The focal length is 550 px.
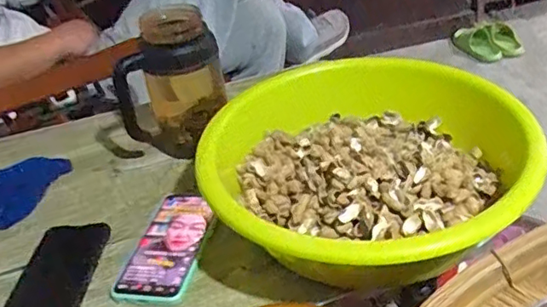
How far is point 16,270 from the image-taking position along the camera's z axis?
0.620 m

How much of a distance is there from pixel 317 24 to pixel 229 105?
0.884 m

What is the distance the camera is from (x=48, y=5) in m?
1.373

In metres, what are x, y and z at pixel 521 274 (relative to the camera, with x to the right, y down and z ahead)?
(0.185, 0.090, 0.404)

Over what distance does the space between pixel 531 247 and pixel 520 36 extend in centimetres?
188.5

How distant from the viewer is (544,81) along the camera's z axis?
1.884 metres

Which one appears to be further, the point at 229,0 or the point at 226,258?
the point at 229,0

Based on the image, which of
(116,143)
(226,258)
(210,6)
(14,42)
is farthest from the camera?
(210,6)

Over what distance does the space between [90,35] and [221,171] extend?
57.7 centimetres

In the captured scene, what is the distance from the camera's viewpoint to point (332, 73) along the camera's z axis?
27.26 inches

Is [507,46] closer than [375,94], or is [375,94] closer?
[375,94]

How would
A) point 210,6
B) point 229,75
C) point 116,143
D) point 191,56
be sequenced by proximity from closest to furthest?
1. point 191,56
2. point 116,143
3. point 210,6
4. point 229,75

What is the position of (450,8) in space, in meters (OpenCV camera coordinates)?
(0.711, -0.587, 2.173)

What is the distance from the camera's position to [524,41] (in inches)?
79.71

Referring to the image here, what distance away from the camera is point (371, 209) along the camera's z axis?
0.496 metres

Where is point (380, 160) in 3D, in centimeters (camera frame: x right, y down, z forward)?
(10.5, 0.7, 53.9)

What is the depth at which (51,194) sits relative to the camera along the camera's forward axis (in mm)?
720

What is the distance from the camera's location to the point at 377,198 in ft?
1.636

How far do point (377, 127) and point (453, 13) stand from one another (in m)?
1.704

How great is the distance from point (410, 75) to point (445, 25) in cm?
165.6

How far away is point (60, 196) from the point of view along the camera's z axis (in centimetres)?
71.7

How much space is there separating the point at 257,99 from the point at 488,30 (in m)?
1.651

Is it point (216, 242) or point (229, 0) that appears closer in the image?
point (216, 242)
